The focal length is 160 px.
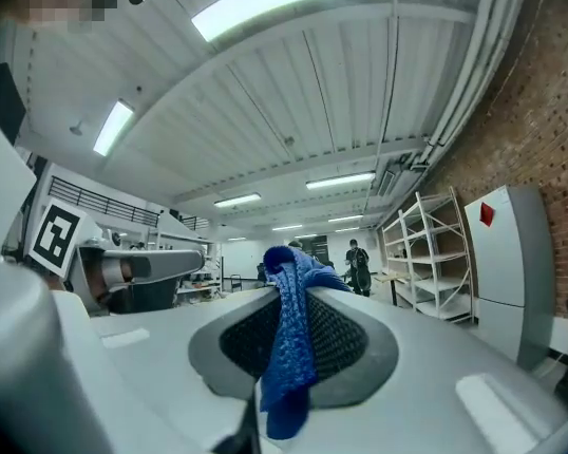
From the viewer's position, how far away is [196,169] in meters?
2.60

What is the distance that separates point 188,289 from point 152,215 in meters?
6.75

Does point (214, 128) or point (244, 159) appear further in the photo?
point (244, 159)

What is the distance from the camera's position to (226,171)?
273.7 cm

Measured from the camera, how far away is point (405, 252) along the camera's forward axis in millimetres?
2986

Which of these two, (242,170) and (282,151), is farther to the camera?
(242,170)

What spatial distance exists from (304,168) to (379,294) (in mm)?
4057

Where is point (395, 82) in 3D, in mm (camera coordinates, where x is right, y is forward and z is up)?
(1133, 1010, 1473)

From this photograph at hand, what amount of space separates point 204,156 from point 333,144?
2028 mm

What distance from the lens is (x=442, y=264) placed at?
81.38 inches

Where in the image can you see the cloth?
(287, 357)

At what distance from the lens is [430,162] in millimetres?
1734

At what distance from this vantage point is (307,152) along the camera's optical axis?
229.7 cm

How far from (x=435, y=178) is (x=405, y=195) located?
4.017 ft

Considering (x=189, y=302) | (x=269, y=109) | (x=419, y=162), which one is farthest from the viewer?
(x=189, y=302)

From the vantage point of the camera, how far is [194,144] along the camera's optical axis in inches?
77.45

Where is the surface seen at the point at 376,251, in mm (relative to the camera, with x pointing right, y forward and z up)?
(3148, 4951, -917)

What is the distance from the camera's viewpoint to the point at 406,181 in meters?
2.64
